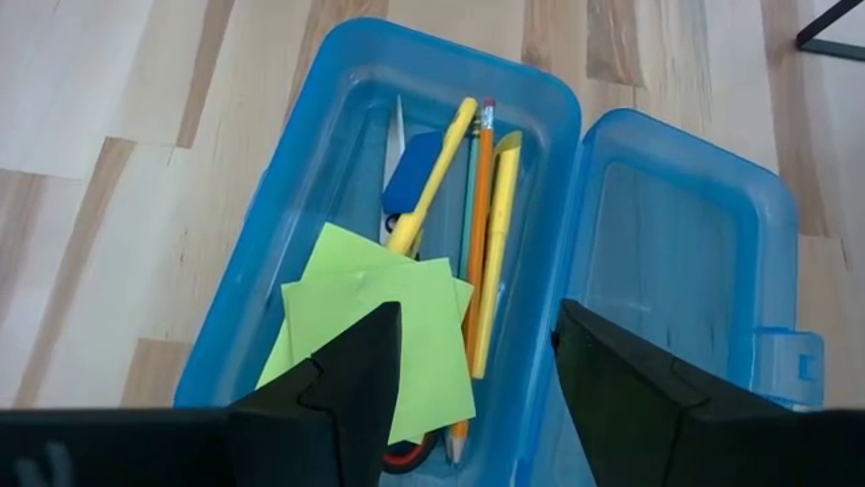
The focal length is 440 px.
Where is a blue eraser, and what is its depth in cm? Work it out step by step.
Pixel: (412, 171)
Edges: (397, 165), (427, 179)
Size in pixels = √((427 − 397)² + (179 − 165)²) = 33 px
Real size ≈ 1.8 cm
Depth = focal length × real size / size in pixels = 440 × 1.8 / 33 = 24.0 cm
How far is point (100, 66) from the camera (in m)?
0.24
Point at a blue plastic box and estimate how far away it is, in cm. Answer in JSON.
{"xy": [653, 230], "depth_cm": 25.5}
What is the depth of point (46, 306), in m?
0.20
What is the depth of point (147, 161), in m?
0.23
